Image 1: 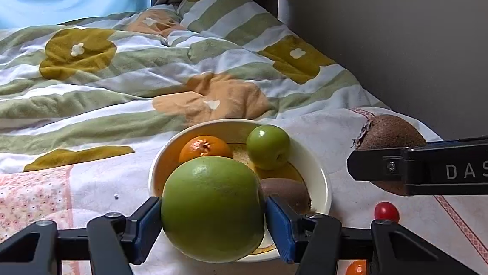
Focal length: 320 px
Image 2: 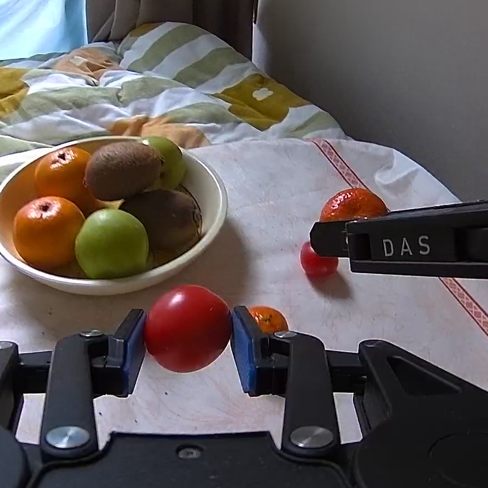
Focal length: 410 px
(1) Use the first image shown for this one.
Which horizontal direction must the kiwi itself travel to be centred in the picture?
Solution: left
